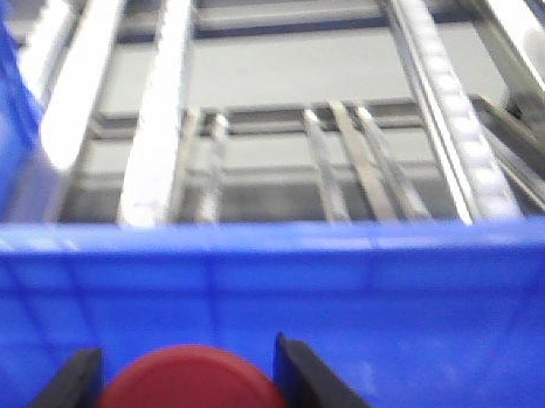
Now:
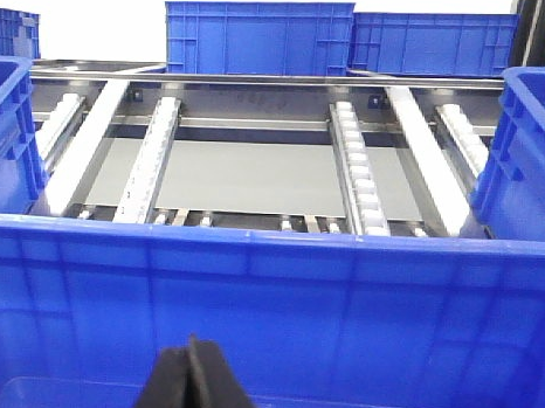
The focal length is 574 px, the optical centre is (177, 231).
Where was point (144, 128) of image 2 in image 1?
[152, 27]
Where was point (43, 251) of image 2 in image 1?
[49, 279]
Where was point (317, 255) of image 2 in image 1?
[481, 259]
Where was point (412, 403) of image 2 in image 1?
out of view
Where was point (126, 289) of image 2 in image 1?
[178, 316]
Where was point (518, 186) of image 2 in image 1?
out of view
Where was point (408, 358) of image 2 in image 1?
out of view
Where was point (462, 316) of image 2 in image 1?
out of view
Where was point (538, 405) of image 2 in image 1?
out of view
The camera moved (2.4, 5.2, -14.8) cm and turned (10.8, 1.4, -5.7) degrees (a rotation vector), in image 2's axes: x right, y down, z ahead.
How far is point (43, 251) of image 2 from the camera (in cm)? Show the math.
Match in image 1: (49, 279)
Lens distortion: small
Without the rotation = (49, 279) rotated by (-10.8, -1.4, 5.7) degrees = (20, 377)
Parallax in y = 377 - 251 = 126 px
Pixels from centre = 377 - 231 = 146 px
Depth = (focal length · move down - pixels from centre · move ahead) / parallax = (574 · 5.2 - 146 · (-14.8)) / 126 = (2984.8 - (-2160.8)) / 126 = 5145.6 / 126 = 40.8 cm
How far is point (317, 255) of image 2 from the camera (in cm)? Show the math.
Match in image 1: (481, 259)
Lens distortion: small
Without the rotation = (481, 259) rotated by (-10.8, -1.4, 5.7) degrees = (463, 399)
Parallax in x = 463 - 317 = 146 px
Pixels from centre = 463 - 177 = 286 px
Depth = (focal length · move right - pixels from centre · move ahead) / parallax = (574 · 2.4 - 286 · (-14.8)) / 146 = (1377.6 - (-4232.8)) / 146 = 5610.4 / 146 = 38.4 cm
